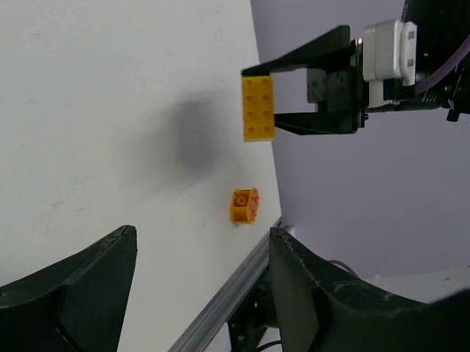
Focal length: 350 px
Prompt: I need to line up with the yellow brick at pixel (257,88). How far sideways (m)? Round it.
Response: right: 0.05 m

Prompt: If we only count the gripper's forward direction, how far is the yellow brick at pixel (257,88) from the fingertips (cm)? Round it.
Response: 23 cm

